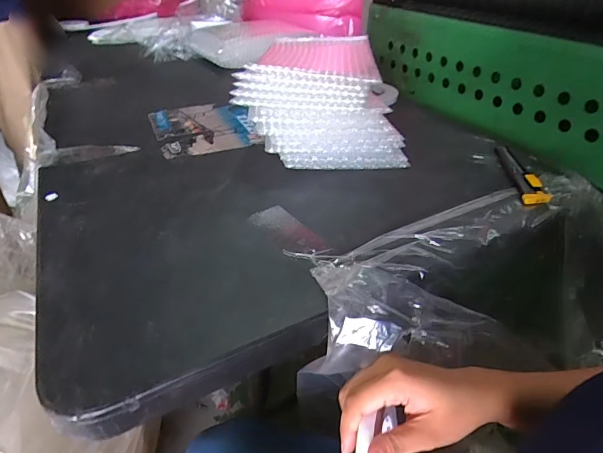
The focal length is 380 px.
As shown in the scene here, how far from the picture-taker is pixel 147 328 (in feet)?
1.08

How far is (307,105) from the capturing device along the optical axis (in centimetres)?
51.5

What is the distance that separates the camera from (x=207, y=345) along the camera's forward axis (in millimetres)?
319

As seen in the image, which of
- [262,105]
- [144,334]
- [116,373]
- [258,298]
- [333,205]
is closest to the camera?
[116,373]

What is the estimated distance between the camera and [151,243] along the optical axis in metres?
0.41

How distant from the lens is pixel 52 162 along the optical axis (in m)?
0.55

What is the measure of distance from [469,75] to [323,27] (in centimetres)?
54.0

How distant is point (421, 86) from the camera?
1.03m

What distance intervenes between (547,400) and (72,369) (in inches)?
14.93

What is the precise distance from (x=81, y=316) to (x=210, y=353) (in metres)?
0.12

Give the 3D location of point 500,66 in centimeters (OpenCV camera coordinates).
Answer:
(42.6, -34.3, 81.3)

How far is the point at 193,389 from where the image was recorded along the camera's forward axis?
0.31 metres

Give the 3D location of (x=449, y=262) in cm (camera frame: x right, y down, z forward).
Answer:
(16.0, 3.9, 41.0)

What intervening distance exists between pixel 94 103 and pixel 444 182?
65.7 cm

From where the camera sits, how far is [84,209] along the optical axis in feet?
1.52

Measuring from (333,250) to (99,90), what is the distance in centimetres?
68.1

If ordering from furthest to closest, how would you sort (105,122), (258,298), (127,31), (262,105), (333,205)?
(127,31)
(105,122)
(262,105)
(333,205)
(258,298)

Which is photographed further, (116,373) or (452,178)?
(452,178)

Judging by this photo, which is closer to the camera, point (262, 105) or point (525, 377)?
point (525, 377)

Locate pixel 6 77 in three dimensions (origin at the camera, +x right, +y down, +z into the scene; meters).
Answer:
(-0.820, -0.413, 1.055)

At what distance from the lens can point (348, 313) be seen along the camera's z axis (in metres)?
0.33

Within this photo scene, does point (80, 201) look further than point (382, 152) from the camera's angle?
No

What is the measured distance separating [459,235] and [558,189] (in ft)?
0.68
